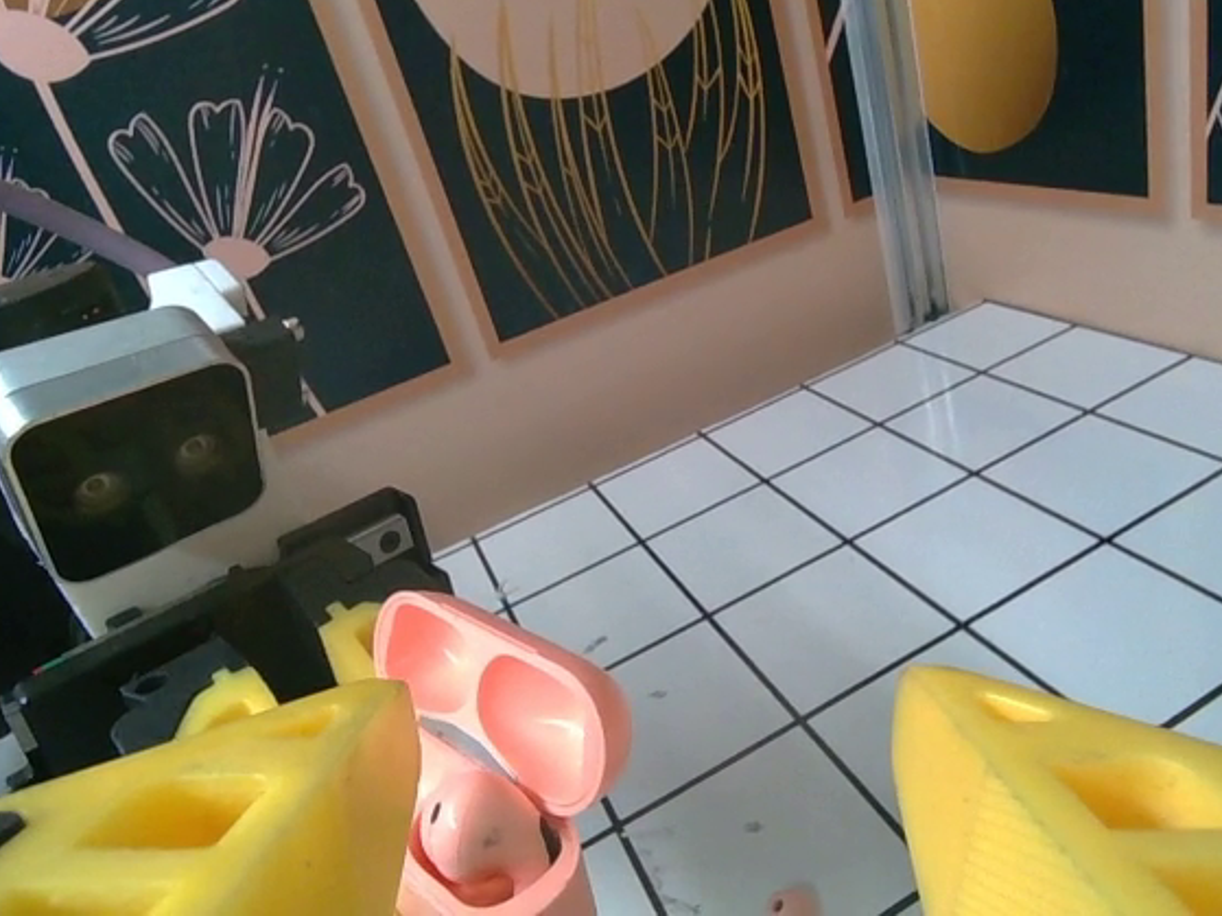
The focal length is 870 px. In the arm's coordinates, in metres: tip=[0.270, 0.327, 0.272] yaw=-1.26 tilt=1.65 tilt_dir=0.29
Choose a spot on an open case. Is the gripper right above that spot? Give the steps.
Open case: pixel (506, 726)
Going straight down, the gripper lands: below the picture
Error right in the picture ≈ -0.030 m
Error up in the picture ≈ 0.034 m
Picture right, in the arm's axes = (cos(yaw), sin(yaw)) = (cos(-1.26), sin(-1.26)) = (0.306, -0.952)
Picture up, in the arm's axes = (-sin(yaw), cos(yaw)) = (0.952, 0.306)
Move = error right · picture right + error up · picture up = -0.030 · (0.306, -0.952) + 0.034 · (0.952, 0.306) = (0.023, 0.039) m
Goal = tip + move = (0.270, 0.327) + (0.023, 0.039) = (0.293, 0.366) m
Distance to move = √(0.023² + 0.039²) = 0.045 m
Lined up (within 0.02 m)? 0.045 ≥ 0.02, so no
